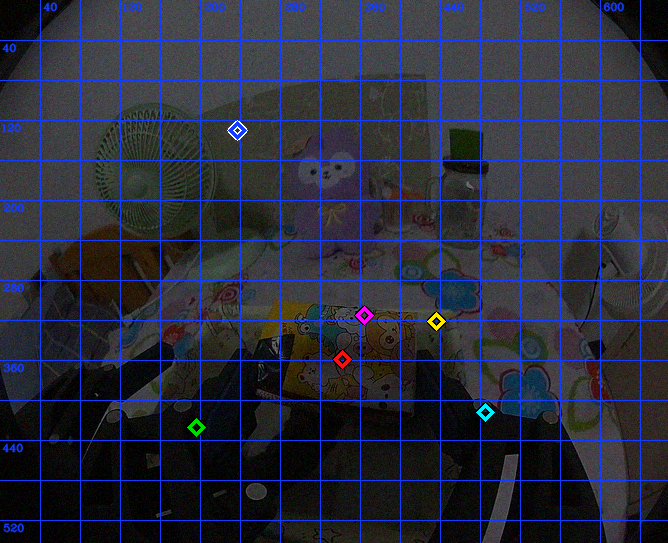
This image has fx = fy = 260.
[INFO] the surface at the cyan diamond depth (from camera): 6 cm
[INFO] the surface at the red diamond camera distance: 11 cm
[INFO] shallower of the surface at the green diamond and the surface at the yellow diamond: The surface at the green diamond
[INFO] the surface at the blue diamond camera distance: 41 cm
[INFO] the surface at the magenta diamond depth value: 12 cm
